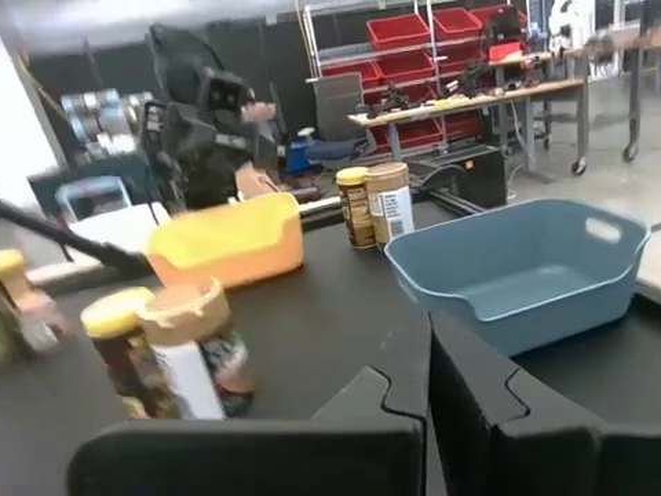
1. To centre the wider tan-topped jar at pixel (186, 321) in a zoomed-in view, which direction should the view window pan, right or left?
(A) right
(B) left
B
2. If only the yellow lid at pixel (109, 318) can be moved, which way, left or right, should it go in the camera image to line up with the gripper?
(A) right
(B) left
A
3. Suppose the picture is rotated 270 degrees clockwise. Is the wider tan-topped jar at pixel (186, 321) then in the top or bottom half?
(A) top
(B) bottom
B
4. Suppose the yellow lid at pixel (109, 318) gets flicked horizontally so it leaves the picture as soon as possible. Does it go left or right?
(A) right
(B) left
B
